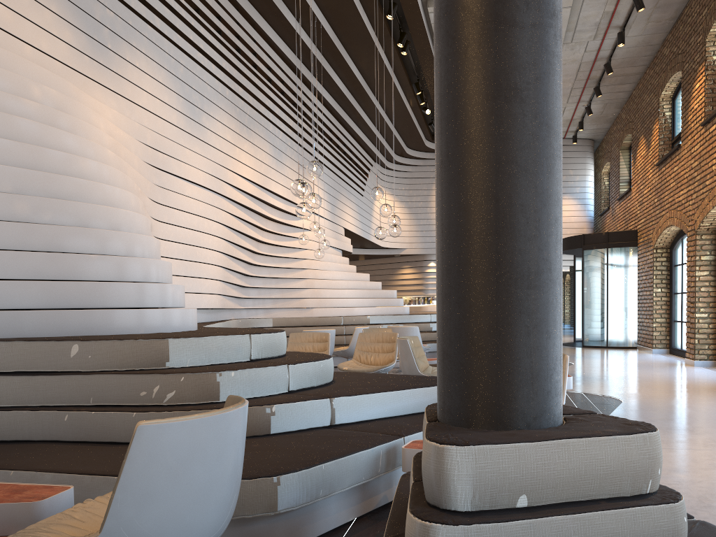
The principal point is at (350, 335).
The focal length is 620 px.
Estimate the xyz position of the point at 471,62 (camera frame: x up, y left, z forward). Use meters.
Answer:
(0.76, -0.33, 1.71)

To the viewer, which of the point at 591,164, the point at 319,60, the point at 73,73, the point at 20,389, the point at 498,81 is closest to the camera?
the point at 498,81

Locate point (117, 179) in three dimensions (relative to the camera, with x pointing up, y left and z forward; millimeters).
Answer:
(1201, 1796, 4751)

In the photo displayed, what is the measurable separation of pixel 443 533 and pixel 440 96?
1.22 meters

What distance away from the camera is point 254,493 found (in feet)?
8.27

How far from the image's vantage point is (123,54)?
5744 millimetres

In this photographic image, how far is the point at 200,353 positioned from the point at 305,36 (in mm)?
8180

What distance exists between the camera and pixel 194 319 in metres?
4.57

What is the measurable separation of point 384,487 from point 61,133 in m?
3.29

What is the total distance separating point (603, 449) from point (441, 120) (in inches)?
40.6

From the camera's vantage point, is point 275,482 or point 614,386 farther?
point 614,386

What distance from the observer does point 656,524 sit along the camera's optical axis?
1.62 m

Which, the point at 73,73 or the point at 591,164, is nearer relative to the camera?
the point at 73,73

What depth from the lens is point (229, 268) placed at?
27.9 ft

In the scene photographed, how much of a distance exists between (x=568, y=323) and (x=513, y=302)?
30.1m

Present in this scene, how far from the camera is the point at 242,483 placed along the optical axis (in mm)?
2512

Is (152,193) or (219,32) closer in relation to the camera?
(152,193)

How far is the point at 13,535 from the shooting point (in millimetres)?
1824

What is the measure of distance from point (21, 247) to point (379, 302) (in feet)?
30.7

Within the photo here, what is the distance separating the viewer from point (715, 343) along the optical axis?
10138 mm

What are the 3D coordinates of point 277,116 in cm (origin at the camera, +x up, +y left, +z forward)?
(351, 117, 988)

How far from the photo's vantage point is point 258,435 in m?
3.30

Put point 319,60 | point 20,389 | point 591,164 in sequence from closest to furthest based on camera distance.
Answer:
point 20,389
point 319,60
point 591,164
